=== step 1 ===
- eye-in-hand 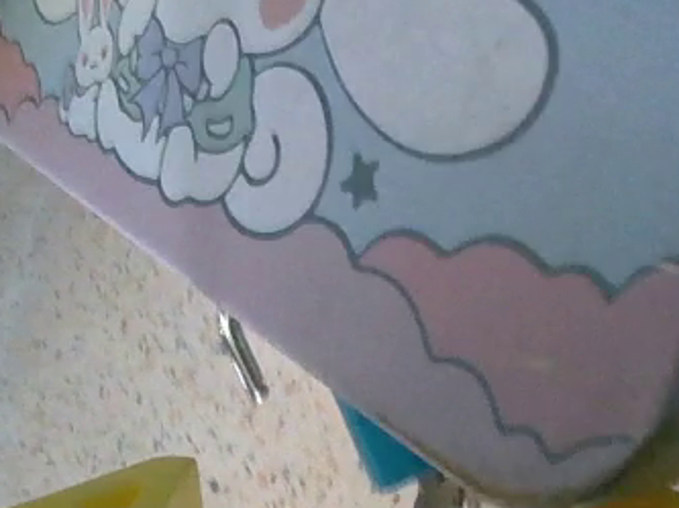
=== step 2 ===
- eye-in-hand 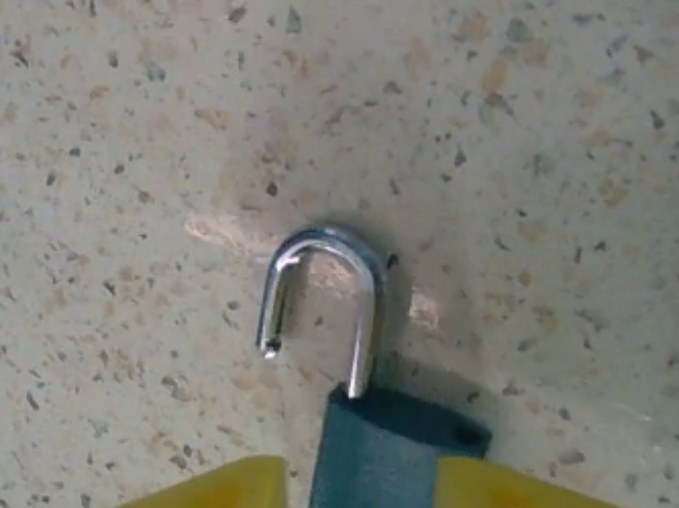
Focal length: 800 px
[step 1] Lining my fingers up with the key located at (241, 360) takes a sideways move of 3 cm left.
